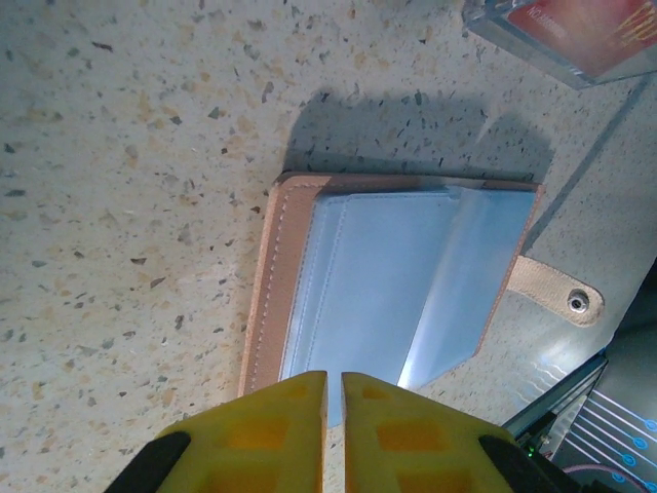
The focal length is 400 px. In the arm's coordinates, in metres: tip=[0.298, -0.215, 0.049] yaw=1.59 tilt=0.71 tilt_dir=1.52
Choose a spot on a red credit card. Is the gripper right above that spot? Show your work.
Red credit card: pixel (596, 35)
Going straight down, the gripper lands at: (263, 324)
Error right in the picture ~ 0.133 m
Error up in the picture ~ 0.070 m
Picture right, in the arm's axes = (cos(yaw), sin(yaw)) = (cos(1.59), sin(1.59)) = (-0.019, 1.000)
Picture up, in the arm's axes = (-sin(yaw), cos(yaw)) = (-1.000, -0.019)
Move = error right * picture right + error up * picture up = 0.133 * (-0.019, 1.000) + 0.070 * (-1.000, -0.019) = (-0.073, 0.132) m
Target = tip + move = (0.298, -0.215) + (-0.073, 0.132) = (0.225, -0.083) m
Length of the move = sqrt((-0.073)**2 + 0.132**2) = 0.151 m
Lined up (within 0.02 m)? 0.151 >= 0.02, so no
